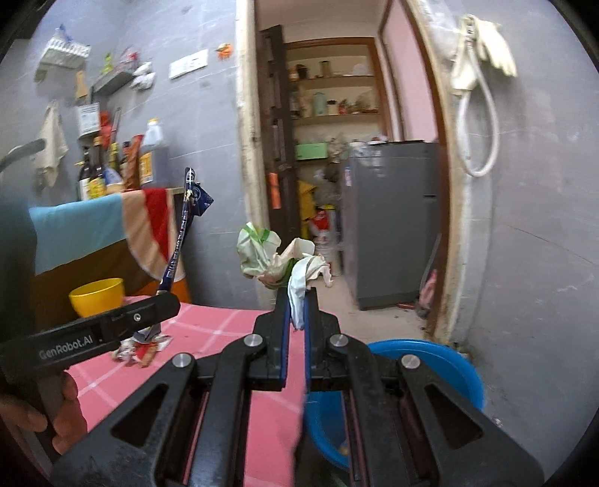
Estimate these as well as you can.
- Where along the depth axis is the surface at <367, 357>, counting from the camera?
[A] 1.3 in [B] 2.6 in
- B
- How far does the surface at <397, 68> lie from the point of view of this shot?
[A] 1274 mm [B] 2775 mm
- A
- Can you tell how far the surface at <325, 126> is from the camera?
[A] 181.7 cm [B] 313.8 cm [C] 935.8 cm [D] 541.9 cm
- A
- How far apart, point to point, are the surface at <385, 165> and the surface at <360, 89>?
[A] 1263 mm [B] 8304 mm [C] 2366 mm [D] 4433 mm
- A
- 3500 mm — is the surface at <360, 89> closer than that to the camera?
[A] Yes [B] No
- A
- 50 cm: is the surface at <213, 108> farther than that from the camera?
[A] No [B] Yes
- B
